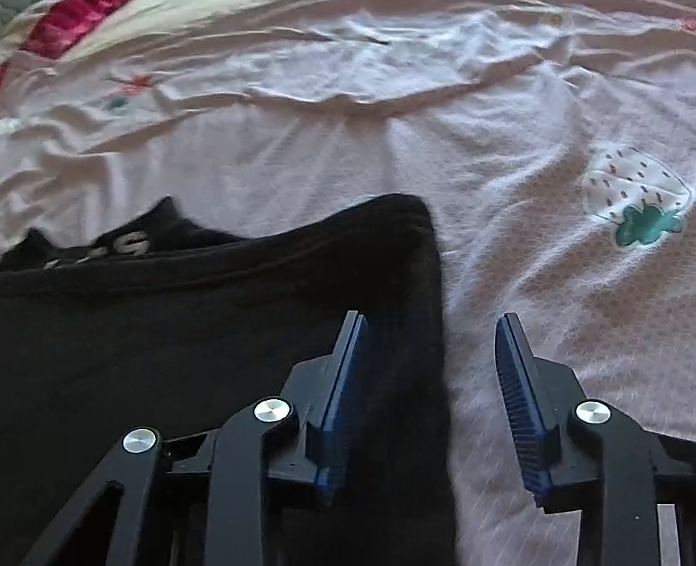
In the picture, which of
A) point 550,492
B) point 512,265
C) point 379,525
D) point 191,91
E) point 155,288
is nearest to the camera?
point 550,492

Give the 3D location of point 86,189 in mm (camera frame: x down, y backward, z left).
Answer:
(-66, -321, 220)

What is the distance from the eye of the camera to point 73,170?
13.39 inches

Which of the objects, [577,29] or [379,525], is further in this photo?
[577,29]

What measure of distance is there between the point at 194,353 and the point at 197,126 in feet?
0.74

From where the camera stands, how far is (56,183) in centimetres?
34.0

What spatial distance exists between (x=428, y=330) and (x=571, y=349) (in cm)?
5.4

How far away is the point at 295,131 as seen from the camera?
0.29 m

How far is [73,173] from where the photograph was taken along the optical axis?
33.8cm

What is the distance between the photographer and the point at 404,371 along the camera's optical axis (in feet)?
0.49

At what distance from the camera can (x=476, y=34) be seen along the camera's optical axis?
0.32 meters

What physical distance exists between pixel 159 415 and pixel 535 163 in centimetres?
21.0

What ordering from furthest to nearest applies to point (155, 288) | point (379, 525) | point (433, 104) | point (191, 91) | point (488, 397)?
1. point (191, 91)
2. point (433, 104)
3. point (155, 288)
4. point (488, 397)
5. point (379, 525)

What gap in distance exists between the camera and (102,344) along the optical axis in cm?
19.4

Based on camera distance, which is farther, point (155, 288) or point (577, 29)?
point (577, 29)

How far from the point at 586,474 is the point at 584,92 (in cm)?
26.0

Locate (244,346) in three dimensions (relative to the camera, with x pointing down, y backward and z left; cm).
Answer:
(2.6, -17.5, 4.2)

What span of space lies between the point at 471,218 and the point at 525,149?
57mm

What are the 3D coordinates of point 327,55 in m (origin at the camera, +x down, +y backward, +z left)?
(-0.197, -0.359, 0.024)

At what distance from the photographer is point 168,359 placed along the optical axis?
18.0cm

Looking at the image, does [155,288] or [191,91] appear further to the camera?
[191,91]

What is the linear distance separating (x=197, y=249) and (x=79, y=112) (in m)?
0.35

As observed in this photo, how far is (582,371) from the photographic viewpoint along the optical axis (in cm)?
14.5
